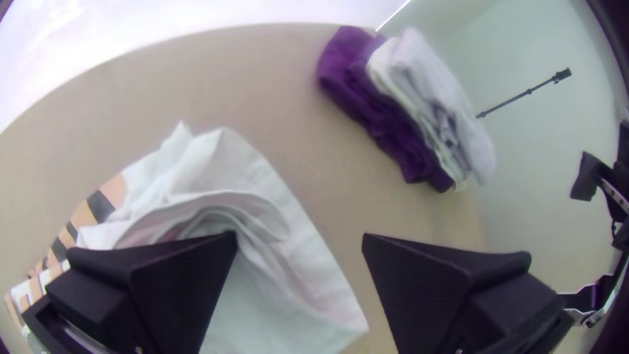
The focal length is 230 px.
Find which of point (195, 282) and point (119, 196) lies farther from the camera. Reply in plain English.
Point (119, 196) lies farther out.
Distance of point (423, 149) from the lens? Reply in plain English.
Estimated at 31.4 centimeters.
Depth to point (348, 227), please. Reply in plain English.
27.3 centimeters.
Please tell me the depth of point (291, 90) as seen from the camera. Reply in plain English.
29.2 centimeters from the camera.
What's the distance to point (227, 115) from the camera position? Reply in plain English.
Roughly 24.1 centimeters.
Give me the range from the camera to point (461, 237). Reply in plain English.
Depth: 40.7 centimeters.
